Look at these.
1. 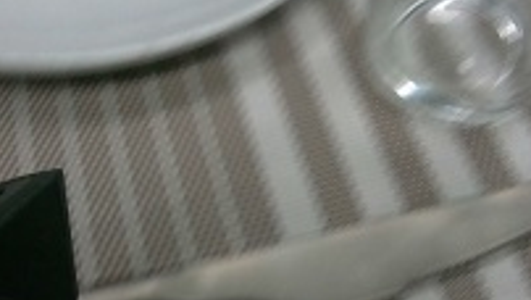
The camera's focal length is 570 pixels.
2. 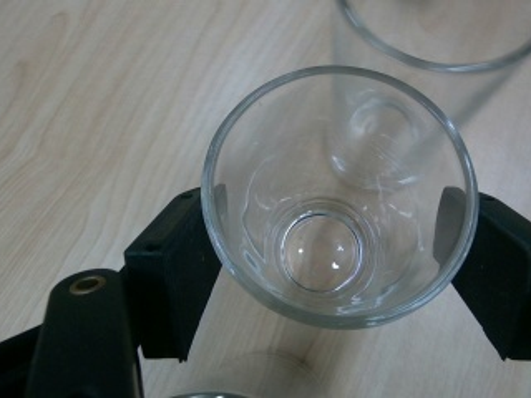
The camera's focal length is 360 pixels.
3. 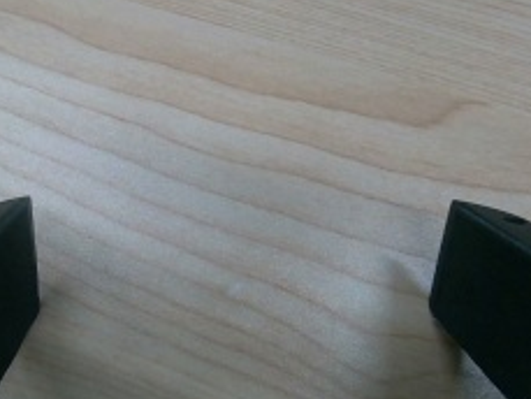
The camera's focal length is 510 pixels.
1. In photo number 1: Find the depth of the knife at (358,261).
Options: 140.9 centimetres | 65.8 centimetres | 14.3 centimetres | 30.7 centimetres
14.3 centimetres
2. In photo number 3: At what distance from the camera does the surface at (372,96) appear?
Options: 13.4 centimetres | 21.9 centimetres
13.4 centimetres
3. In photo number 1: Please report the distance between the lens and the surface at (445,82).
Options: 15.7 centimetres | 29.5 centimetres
15.7 centimetres
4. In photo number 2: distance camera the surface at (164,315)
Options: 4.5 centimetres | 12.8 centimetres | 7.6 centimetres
7.6 centimetres
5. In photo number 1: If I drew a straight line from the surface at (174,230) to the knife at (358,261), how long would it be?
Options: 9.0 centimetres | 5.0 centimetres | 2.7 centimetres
5.0 centimetres
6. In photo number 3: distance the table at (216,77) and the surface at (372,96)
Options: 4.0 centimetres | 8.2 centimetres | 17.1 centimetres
4.0 centimetres
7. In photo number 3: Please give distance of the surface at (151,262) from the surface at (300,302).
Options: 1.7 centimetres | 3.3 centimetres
3.3 centimetres
